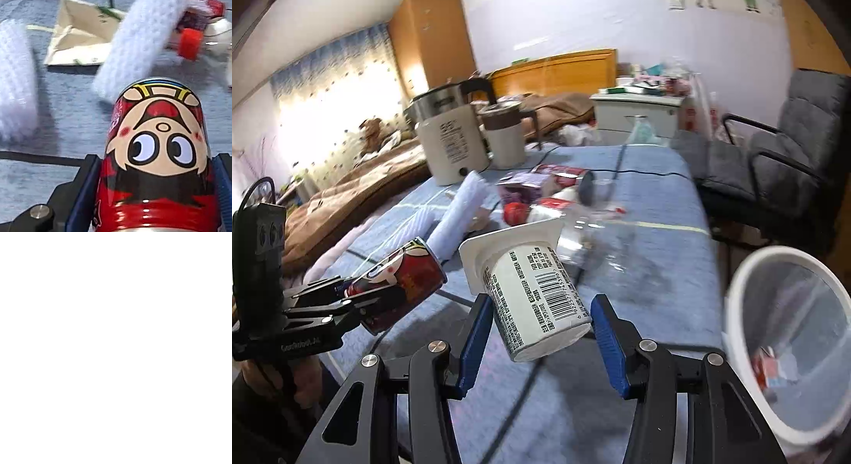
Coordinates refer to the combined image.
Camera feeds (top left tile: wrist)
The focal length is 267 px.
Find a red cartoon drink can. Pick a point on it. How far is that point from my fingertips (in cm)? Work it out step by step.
Where the fingertips would meet: at (155, 160), depth ≈ 13.1 cm
Red cartoon drink can: at (160, 152), depth ≈ 9.9 cm
Forward = object depth - fingertip depth = 9.9 - 13.1 = -3.2 cm
Right of the fingertips ≈ 0.2 cm
Down from the fingertips ≈ -1.2 cm
Total distance = √(forward² + right² + down²) = √((-3.2)² + 0.2² + (-1.2)²) = 3.4 cm
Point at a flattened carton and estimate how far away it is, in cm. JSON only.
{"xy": [77, 35], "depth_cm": 22.8}
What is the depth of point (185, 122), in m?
0.115
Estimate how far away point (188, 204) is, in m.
0.085
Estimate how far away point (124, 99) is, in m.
0.131
